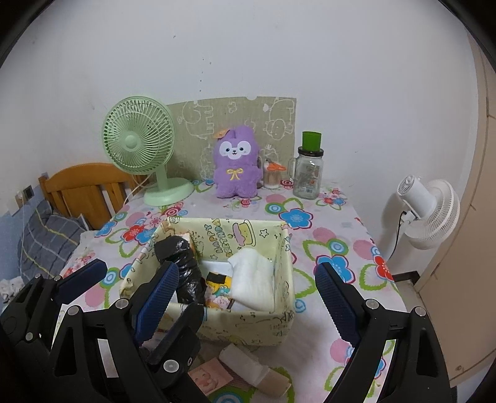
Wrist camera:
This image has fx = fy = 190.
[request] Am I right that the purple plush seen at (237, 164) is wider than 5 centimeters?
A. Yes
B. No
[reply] A. Yes
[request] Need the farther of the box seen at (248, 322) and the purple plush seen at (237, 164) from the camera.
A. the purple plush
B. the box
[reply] A. the purple plush
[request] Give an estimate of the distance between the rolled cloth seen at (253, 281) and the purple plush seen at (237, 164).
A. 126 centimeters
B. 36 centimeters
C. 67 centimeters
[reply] B. 36 centimeters
